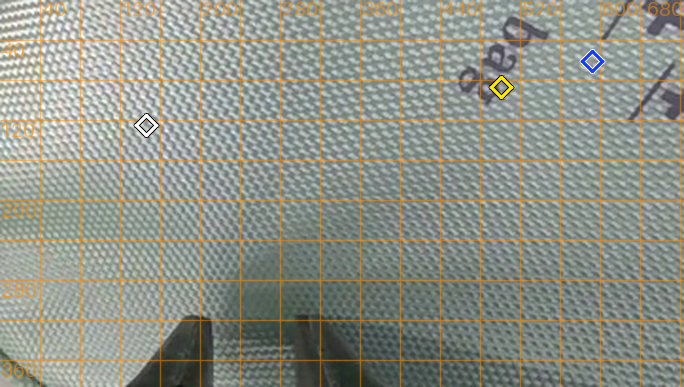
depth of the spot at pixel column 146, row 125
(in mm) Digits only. 134
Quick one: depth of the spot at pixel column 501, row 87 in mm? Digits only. 118
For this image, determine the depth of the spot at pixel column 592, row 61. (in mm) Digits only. 113
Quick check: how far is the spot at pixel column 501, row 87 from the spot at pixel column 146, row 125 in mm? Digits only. 56
